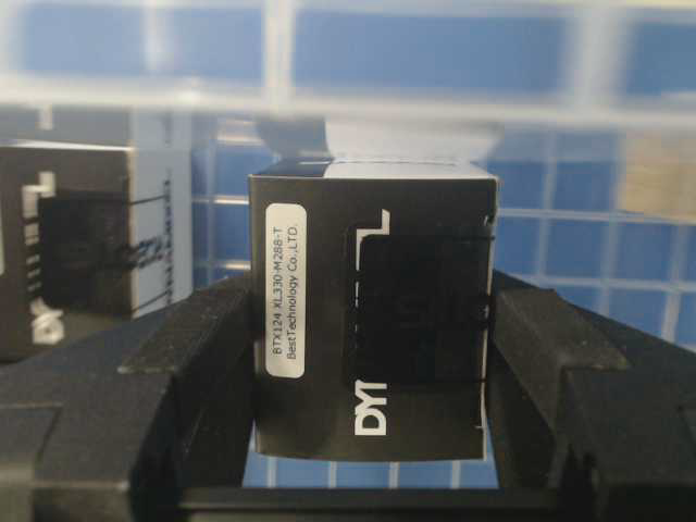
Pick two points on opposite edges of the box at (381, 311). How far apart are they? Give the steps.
Physical size: about 4.4 cm
Opposite edges: (254, 307), (487, 315)
Apparent size = sqrt((487 - 254)^2 + (315 - 307)^2) = 233 px
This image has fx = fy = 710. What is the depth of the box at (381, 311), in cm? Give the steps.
Distance = focal length * physical size / apparent size = 710 * 4.4 / 233 = 13.4 cm
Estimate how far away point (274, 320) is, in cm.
13.5
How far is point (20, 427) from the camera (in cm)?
7.7
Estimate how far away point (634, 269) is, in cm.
23.6
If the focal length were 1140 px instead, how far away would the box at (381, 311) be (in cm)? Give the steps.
Distance = focal length * physical size / apparent size = 1140 * 4.4 / 233 = 21.5 cm
